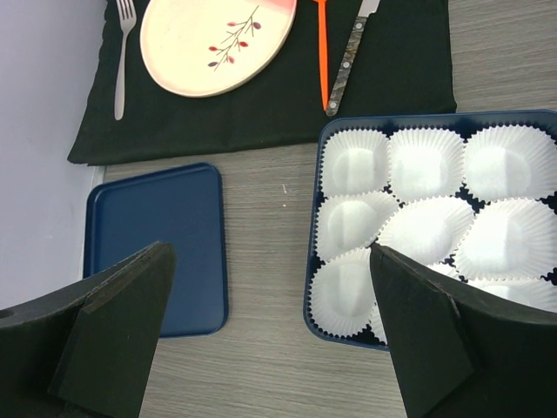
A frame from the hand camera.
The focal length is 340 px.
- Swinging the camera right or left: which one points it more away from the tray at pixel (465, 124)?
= left
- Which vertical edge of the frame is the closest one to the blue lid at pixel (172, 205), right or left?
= left
